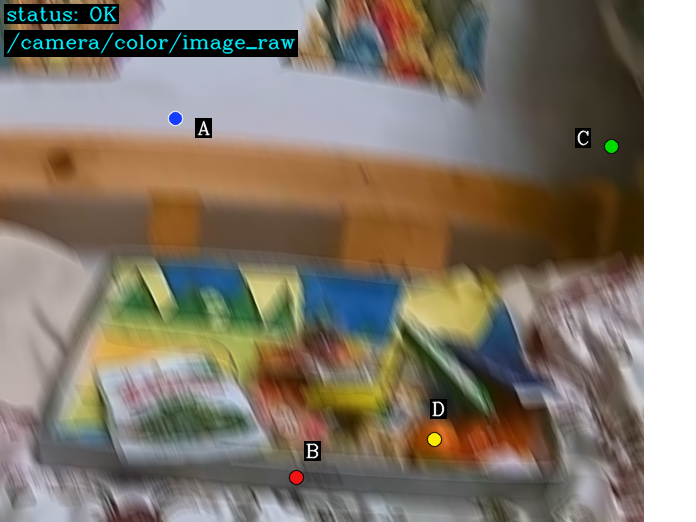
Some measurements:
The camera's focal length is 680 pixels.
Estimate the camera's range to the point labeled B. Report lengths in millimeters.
391
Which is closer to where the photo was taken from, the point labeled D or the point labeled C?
point labeled D
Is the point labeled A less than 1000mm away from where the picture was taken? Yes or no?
Yes
